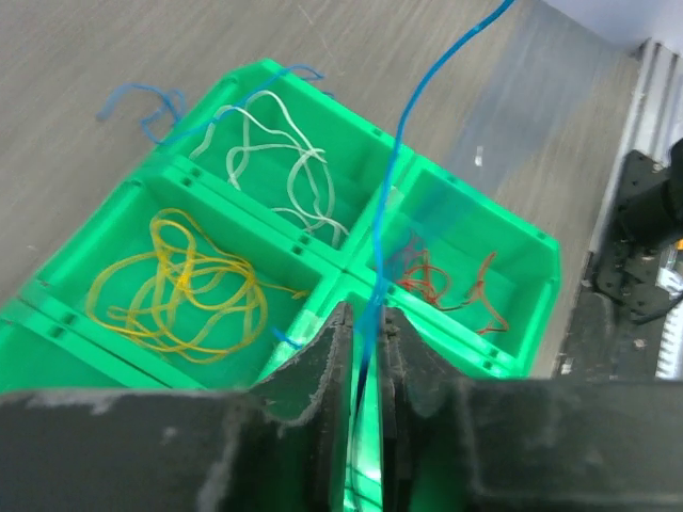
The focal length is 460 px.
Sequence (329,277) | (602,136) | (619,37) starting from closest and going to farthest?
(329,277) → (602,136) → (619,37)

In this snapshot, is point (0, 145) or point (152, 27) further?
point (152, 27)

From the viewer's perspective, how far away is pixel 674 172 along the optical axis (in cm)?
39.7

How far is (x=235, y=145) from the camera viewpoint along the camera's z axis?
423mm

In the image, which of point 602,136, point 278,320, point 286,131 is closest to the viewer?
point 278,320

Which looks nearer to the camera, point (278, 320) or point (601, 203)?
point (278, 320)

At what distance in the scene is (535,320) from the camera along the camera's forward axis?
1.255 feet

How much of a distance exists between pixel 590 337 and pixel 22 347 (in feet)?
1.556

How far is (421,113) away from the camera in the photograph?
0.485 meters

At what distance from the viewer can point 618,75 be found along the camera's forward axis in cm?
57.4

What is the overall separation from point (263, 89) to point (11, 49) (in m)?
0.227

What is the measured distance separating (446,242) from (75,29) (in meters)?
0.393

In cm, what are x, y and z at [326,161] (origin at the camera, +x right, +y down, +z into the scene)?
(-1.3, -8.5, 41.7)

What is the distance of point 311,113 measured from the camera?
1.263 feet

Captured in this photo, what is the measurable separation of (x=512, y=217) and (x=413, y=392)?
0.329m

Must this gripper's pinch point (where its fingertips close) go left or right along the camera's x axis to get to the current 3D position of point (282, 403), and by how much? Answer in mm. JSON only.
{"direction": "left", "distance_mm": 18}

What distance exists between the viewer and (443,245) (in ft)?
1.430

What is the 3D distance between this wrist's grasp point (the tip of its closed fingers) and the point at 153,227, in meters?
0.246

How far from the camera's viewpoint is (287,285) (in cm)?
38.0

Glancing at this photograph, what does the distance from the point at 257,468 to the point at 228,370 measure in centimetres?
33.4

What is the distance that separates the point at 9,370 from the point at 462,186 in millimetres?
350

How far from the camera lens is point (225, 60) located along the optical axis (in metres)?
0.459

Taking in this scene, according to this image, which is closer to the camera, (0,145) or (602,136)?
(0,145)

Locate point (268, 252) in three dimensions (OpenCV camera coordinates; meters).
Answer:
(-0.052, -0.003, 0.341)

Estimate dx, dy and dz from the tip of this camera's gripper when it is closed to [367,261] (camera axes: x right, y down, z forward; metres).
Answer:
(0.011, -0.014, 0.188)

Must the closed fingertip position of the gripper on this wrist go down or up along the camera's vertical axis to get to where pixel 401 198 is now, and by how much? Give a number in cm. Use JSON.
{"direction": "up", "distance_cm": 6.3}

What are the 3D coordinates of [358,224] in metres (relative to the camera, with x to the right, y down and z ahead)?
(0.013, -0.023, 0.341)
